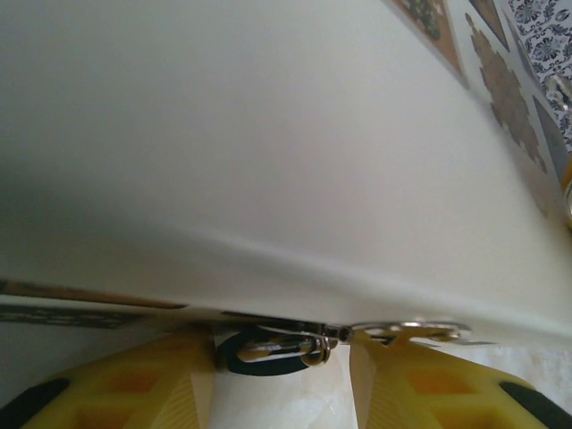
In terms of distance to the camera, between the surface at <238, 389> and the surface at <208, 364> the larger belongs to the surface at <238, 389>.
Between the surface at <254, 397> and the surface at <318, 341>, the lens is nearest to the surface at <318, 341>.
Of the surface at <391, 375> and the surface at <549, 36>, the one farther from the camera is the surface at <549, 36>.
